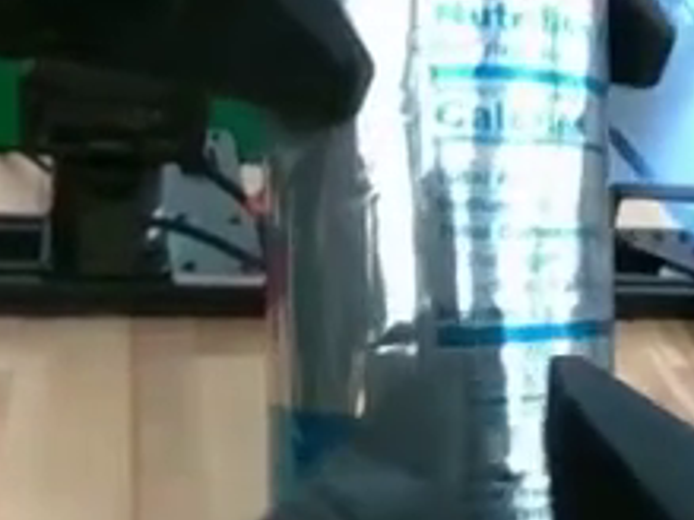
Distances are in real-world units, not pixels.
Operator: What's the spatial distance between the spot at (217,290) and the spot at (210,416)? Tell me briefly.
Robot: Roughly 87 millimetres in a straight line.
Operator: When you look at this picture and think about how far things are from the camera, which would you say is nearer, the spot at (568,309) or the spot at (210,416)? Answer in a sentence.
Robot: It's the spot at (568,309).
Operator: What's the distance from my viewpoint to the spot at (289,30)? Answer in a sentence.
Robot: It's 136 millimetres away.
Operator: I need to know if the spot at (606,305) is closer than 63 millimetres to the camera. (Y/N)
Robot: N
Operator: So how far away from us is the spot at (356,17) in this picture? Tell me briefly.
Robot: Looks like 138 millimetres.
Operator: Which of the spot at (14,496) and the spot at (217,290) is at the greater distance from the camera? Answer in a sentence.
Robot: The farther one is the spot at (217,290).
